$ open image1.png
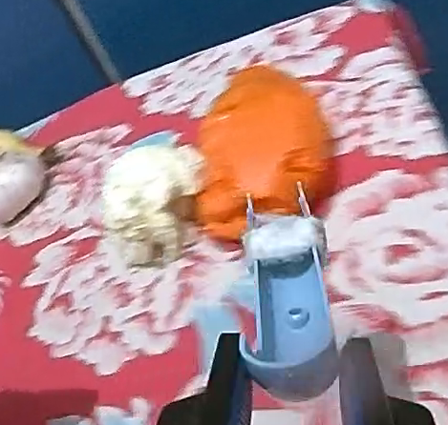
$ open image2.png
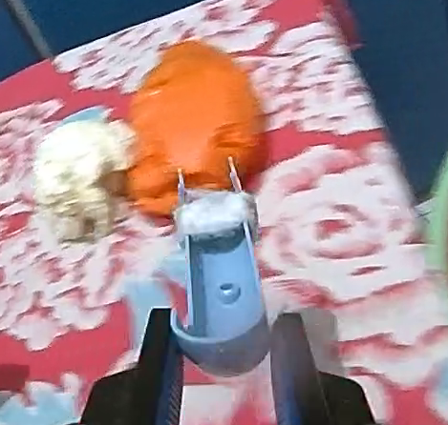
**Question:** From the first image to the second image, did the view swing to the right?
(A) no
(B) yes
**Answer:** B

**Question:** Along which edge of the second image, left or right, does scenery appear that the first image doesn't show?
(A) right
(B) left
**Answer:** A

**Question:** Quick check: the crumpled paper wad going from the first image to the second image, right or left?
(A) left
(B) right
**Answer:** A

